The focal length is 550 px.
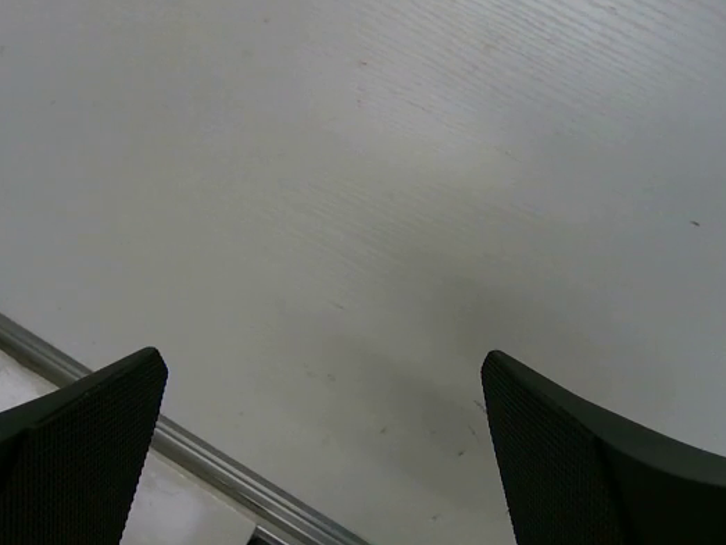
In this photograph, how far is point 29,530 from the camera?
83 millimetres

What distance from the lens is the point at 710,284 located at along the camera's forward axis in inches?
11.78

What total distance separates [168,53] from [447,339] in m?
0.254

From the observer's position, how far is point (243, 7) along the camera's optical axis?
1.079 ft

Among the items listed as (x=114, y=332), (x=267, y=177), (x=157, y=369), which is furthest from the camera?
(x=114, y=332)

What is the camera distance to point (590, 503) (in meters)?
0.085

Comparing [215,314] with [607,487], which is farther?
[215,314]

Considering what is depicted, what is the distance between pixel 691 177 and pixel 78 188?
39.2 cm

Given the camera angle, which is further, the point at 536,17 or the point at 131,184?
the point at 131,184

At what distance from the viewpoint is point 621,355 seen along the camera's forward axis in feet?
1.048

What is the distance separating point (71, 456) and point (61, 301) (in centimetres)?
37.4

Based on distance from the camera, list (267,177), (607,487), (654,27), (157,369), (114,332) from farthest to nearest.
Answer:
(114,332), (267,177), (654,27), (157,369), (607,487)

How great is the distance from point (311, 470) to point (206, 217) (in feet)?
0.651

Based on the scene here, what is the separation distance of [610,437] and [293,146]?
0.287 m

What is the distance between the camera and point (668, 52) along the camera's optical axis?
0.919 feet

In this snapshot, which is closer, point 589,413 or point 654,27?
point 589,413

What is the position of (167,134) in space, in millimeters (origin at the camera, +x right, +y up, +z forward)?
(-131, 92, 361)

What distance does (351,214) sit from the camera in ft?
1.121

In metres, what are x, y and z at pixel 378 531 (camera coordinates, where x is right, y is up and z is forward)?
(0.011, -0.192, 0.394)

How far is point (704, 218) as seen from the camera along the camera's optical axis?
0.293 m

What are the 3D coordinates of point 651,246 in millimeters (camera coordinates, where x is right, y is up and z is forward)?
(158, 14, 303)

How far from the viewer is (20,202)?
1.334 feet

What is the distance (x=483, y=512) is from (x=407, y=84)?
282 millimetres
